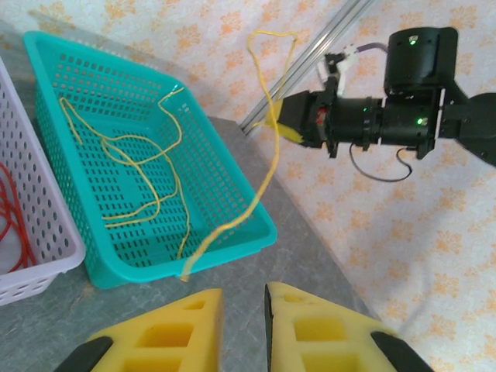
Q1. Along the gripper's pointing direction, how far is the fingertip plane from the white basket near x=56, y=242? Report lengths in meters.
A1. 0.159 m

Q2. How far does the white basket near x=56, y=242 sit to either side of the jaws? Report lengths in meters.
A2. 0.179 m to the left

